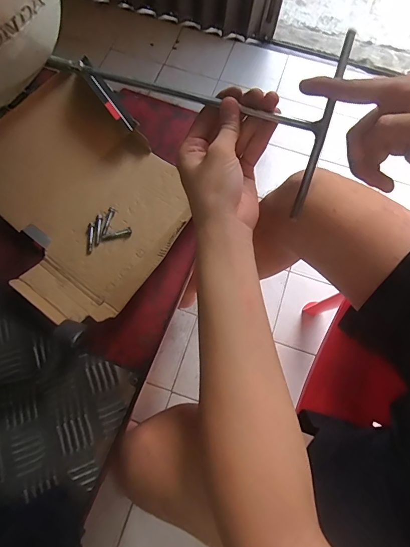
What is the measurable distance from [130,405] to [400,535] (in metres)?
0.299

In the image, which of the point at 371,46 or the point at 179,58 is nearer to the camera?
the point at 179,58

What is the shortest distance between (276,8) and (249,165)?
114.4cm

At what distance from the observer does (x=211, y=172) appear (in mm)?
297

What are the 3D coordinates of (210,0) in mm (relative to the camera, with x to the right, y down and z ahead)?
(17, -892, 1173)

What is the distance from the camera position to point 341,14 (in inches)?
53.87

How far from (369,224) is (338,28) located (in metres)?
1.309

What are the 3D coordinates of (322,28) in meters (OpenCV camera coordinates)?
(0.444, -0.924, 1.352)

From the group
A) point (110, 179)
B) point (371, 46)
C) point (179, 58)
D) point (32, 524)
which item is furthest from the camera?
point (371, 46)

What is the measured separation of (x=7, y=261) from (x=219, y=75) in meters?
1.011

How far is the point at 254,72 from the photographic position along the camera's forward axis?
1.213 metres

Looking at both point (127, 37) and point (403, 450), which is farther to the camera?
point (127, 37)

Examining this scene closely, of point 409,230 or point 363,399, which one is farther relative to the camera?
point 363,399

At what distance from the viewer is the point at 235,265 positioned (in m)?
0.300

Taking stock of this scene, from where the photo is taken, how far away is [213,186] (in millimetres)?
296

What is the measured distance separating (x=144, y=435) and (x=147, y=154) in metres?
0.383

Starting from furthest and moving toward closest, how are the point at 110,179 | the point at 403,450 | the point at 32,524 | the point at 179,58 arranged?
the point at 179,58 > the point at 110,179 > the point at 403,450 > the point at 32,524

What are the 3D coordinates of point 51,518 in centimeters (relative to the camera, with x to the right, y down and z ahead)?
(-15.4, 24.7, 36.1)

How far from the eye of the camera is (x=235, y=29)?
4.042 ft

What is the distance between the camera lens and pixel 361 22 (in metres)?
1.384

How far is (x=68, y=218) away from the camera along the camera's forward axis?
474 mm

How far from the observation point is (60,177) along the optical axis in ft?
1.564

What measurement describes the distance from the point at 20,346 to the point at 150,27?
4.035ft
